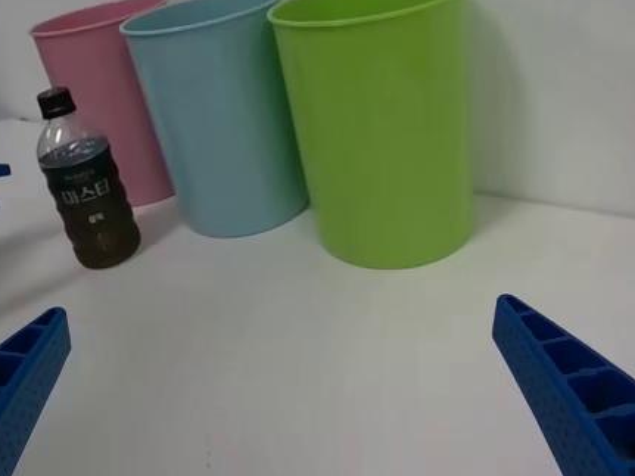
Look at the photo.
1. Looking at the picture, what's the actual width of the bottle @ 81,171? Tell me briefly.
roughly 65 millimeters
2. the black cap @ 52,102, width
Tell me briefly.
Just about 30 millimeters.
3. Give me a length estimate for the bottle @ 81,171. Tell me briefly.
I'd say 184 millimeters.
